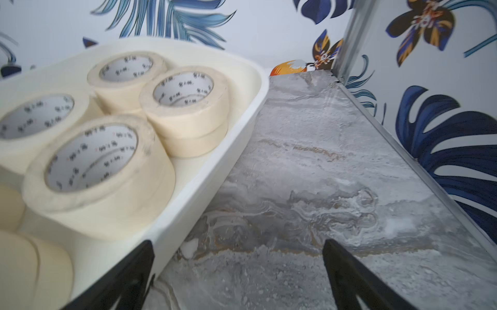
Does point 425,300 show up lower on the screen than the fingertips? Yes.
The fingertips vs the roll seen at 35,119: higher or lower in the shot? The fingertips are lower in the shot.
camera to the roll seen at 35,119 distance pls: Estimated at 18.6 cm.
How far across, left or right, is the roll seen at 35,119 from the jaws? Maybe 22.1 cm left.
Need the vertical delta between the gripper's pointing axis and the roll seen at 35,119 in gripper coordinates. That's 3.3 cm up, gripper frame.
